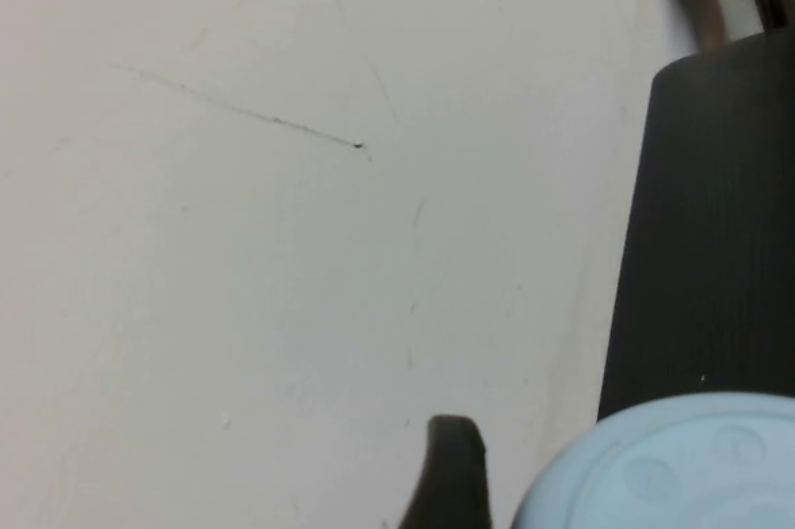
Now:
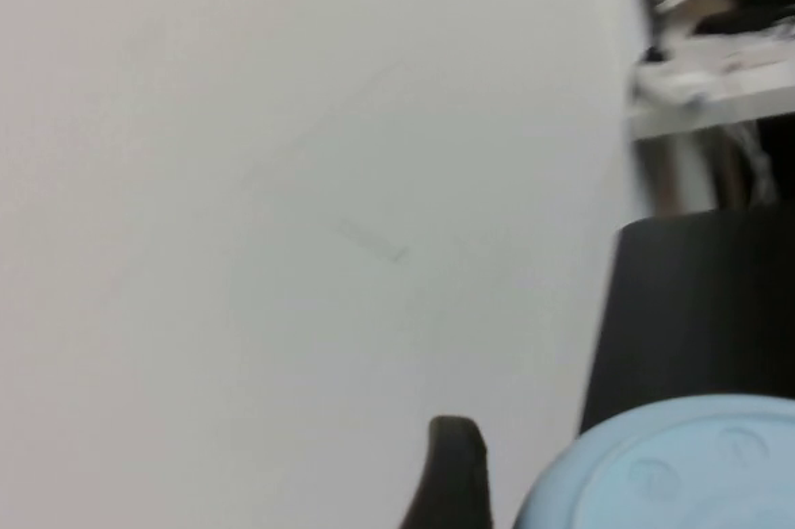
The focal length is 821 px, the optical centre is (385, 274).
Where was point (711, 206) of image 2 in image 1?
[760, 28]
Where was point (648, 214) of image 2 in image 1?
[689, 50]
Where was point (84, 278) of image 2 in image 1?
out of view
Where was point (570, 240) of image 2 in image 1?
[593, 96]
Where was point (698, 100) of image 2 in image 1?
out of view
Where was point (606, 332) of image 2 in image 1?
[648, 189]
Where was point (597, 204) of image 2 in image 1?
[624, 51]
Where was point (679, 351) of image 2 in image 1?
[729, 196]
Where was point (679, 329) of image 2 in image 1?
[728, 172]
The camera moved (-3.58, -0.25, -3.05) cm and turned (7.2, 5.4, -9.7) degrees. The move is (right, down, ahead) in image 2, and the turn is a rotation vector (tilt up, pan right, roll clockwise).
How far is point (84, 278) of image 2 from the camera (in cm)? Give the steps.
In image 1: out of view, so can't triangulate
Depth: about 18.6 cm
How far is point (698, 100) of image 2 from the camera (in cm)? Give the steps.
In image 1: out of view, so can't triangulate
Depth: about 83.7 cm
